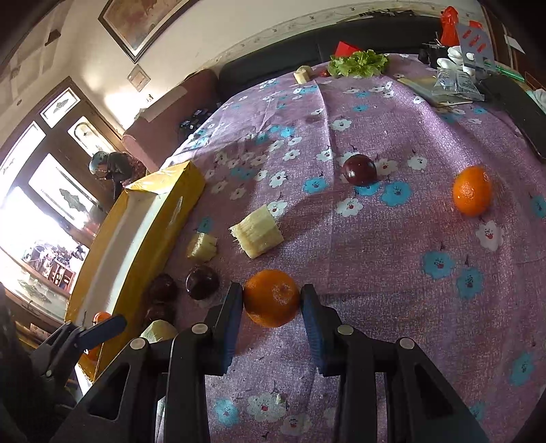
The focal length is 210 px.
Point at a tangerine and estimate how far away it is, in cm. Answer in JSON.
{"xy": [270, 294], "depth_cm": 10.1}
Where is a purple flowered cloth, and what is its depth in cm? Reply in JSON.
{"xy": [387, 253], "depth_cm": 11.9}
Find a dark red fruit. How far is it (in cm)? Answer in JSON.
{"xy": [359, 169], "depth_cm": 14.3}
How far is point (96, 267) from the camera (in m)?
0.29
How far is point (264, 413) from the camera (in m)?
0.09
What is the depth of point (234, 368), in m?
0.12
